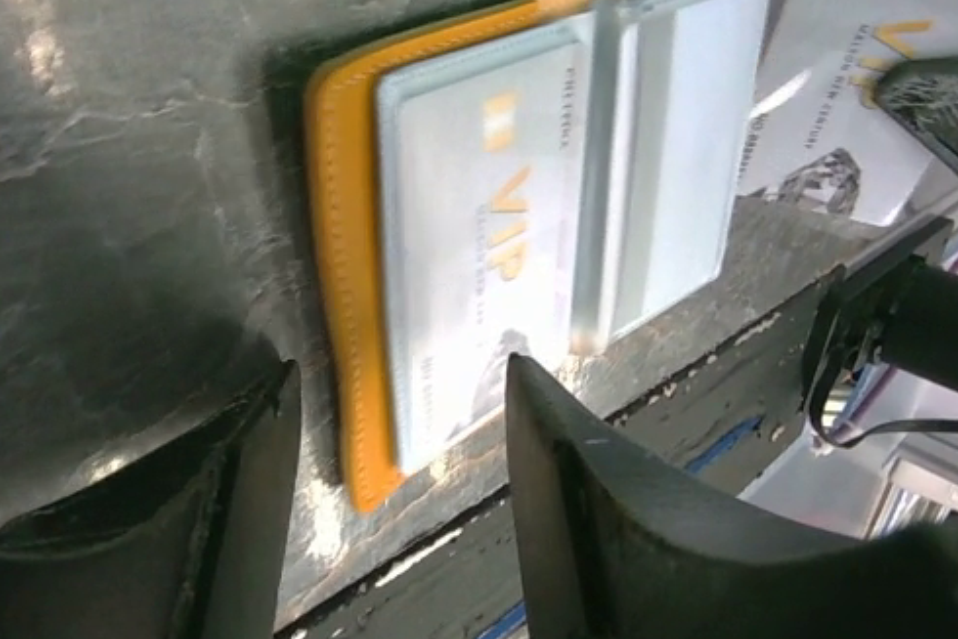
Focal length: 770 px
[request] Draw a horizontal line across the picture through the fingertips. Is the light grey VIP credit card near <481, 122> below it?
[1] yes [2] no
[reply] 2
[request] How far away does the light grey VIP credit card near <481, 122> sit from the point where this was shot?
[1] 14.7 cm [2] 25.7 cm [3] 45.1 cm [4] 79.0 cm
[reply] 1
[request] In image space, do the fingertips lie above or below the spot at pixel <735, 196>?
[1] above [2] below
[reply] 2
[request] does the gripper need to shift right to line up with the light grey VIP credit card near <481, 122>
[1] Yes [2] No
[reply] 1
